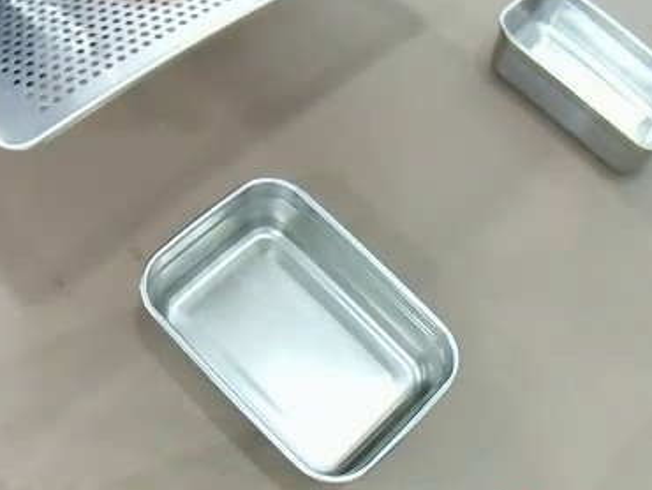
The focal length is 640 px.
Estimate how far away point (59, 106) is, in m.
0.290
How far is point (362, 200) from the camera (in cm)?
47.4
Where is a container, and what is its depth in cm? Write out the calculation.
Pixel: (325, 351)
Opposite edges: (229, 395), (369, 254)
Size in the image = sqrt((369 - 229)**2 + (395 - 254)**2) = 199 px
Physical size ~ 13.0 cm
Depth = focal length * physical size / size in the image = 640 * 13.0 / 199 = 41.8 cm
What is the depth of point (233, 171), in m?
0.471
